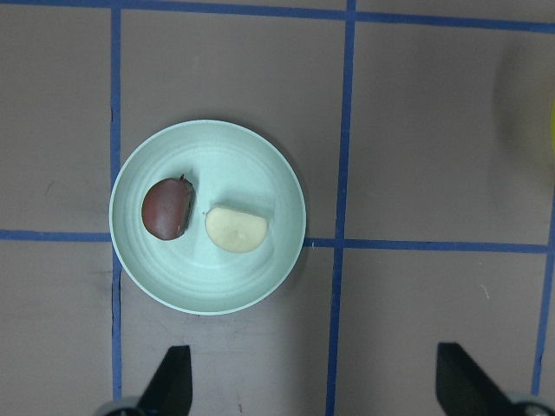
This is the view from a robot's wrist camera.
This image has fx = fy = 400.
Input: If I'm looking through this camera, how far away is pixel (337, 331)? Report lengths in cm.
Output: 45.4
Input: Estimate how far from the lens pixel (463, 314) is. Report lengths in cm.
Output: 45.6
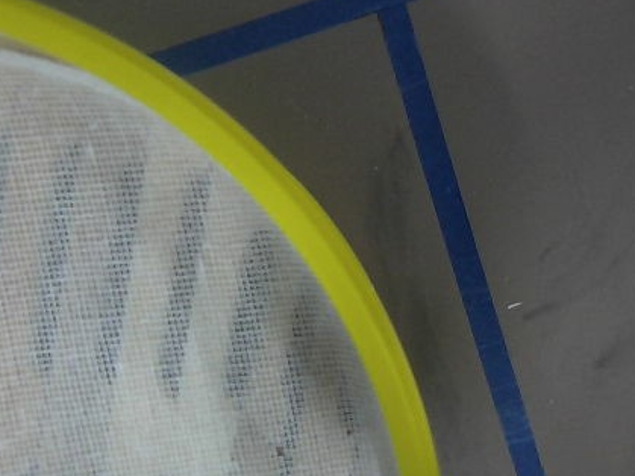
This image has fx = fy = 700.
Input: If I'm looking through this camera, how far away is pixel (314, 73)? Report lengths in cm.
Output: 23.5
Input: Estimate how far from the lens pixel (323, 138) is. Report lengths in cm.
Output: 23.7
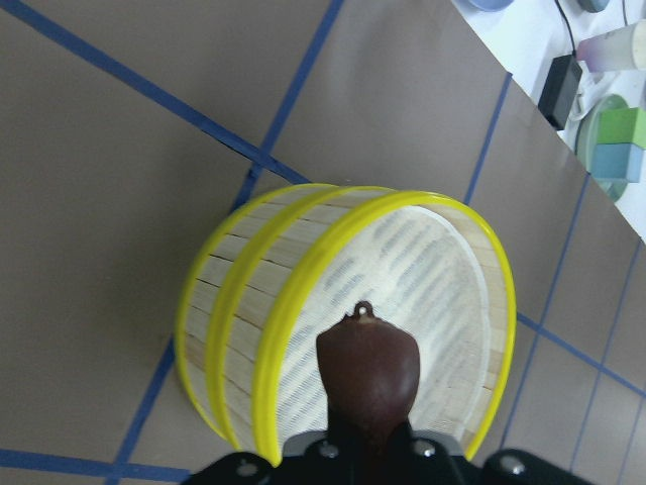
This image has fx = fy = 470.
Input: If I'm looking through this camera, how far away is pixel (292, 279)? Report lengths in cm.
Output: 24.2
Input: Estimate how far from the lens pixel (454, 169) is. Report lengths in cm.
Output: 48.9
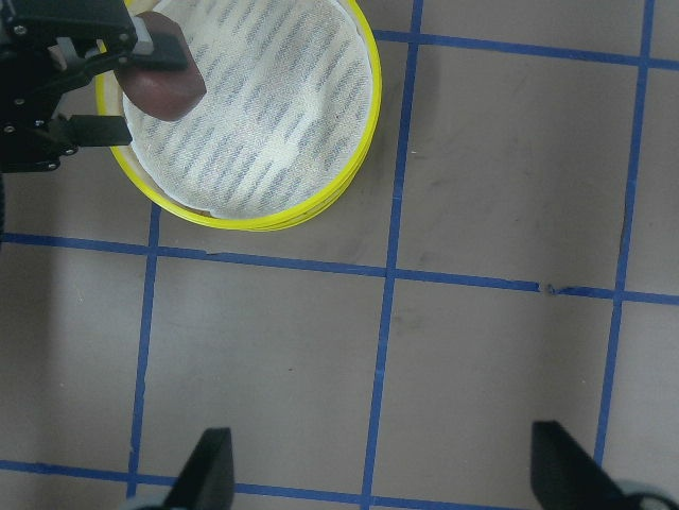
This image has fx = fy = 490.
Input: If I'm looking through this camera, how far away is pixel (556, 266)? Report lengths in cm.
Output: 50.1
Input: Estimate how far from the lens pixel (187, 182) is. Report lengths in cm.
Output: 41.1
